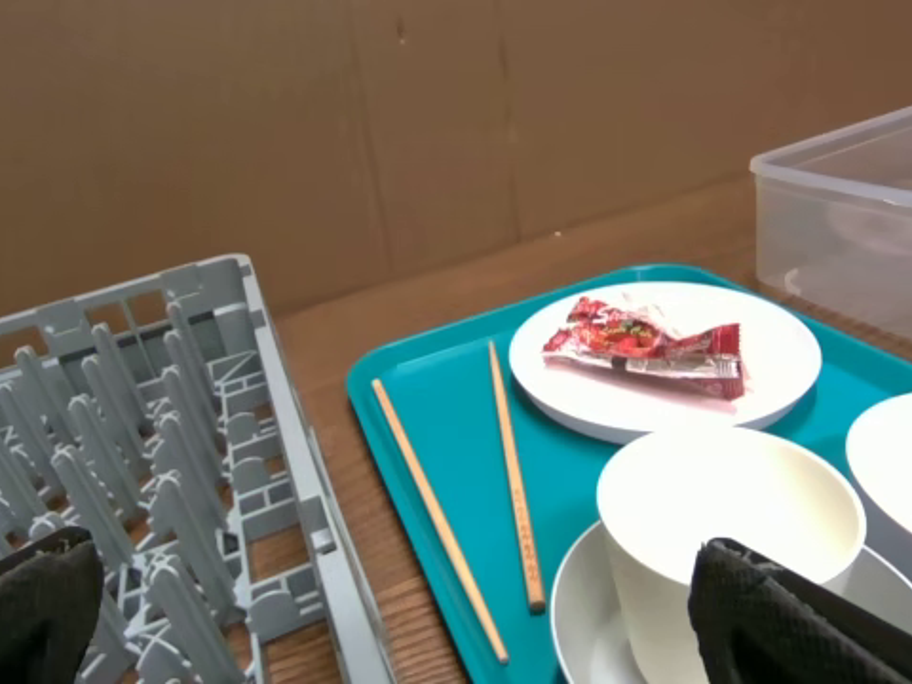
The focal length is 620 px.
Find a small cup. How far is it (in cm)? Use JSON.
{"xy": [703, 483], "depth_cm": 21.6}
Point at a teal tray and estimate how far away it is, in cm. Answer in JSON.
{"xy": [432, 367], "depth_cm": 47.2}
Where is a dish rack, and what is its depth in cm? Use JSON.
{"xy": [133, 420], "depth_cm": 45.1}
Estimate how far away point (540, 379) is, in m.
0.41
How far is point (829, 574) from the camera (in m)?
0.18
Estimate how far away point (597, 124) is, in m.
0.64
